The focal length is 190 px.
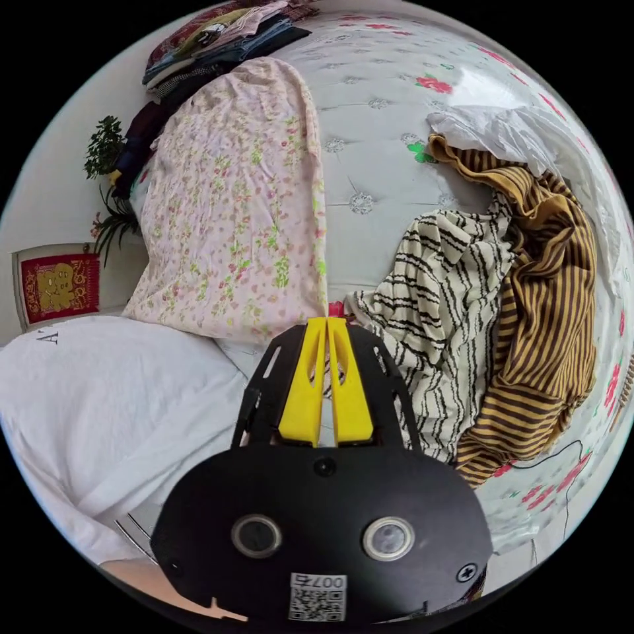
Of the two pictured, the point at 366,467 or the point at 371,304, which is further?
the point at 371,304

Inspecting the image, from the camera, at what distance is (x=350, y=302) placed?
0.985ft

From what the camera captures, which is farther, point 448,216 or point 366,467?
point 448,216

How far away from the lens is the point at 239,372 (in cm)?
43.0

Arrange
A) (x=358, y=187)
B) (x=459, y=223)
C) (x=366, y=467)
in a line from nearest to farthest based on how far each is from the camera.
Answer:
(x=366, y=467) → (x=459, y=223) → (x=358, y=187)

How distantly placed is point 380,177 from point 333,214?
0.11 meters

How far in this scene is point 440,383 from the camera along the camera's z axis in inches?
9.56

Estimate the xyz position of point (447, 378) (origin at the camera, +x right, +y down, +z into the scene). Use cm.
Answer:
(20.1, 8.5, 23.9)

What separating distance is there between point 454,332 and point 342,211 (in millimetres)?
276

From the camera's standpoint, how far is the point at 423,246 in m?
0.25

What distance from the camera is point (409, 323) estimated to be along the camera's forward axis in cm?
26.8

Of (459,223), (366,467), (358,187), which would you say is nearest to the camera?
(366,467)

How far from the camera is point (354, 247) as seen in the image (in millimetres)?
303

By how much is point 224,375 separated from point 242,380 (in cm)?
4.6

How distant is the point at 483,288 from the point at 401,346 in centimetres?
17.1

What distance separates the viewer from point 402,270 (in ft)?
0.88

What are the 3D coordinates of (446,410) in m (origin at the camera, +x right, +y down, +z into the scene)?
(0.226, 0.153, 0.260)

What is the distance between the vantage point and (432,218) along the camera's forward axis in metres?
0.22

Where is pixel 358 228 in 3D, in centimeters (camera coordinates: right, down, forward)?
(7.0, -16.5, 29.5)

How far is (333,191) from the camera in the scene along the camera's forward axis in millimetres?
299

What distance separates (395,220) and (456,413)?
352mm

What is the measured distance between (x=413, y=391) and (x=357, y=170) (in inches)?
15.98

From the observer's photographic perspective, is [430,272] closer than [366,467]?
No
